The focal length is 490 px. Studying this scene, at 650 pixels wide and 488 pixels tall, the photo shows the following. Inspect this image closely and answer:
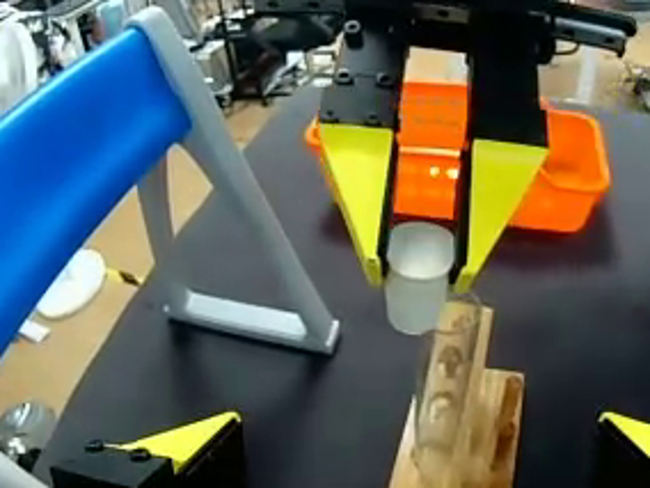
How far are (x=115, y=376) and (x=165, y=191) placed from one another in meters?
0.181

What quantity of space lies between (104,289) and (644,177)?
170.4cm

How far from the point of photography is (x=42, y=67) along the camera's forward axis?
1.641 m

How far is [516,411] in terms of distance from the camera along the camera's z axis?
0.308 metres

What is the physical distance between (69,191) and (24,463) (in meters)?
1.370

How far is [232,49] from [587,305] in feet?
8.167

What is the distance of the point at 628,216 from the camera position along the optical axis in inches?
17.46

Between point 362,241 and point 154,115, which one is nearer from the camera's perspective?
point 362,241

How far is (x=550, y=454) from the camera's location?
28.8cm

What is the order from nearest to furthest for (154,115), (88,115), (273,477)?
(88,115) → (154,115) → (273,477)

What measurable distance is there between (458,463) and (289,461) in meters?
0.144

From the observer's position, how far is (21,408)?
127.9 centimetres

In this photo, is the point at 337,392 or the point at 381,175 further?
the point at 337,392

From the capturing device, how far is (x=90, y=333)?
5.020 feet

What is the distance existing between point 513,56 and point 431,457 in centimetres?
19.1

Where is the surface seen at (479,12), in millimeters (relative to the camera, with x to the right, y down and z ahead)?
(50, -80, 147)

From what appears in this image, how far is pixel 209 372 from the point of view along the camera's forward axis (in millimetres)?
392

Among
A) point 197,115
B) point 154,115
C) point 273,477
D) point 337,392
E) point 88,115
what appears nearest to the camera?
point 88,115

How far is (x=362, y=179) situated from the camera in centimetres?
12.3

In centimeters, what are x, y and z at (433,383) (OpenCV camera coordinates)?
(5.9, 7.8, 25.9)

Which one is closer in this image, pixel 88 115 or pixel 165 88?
pixel 88 115

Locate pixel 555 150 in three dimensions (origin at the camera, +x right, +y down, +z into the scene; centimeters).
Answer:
(26.1, -11.0, 50.6)

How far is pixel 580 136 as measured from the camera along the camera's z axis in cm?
48.0
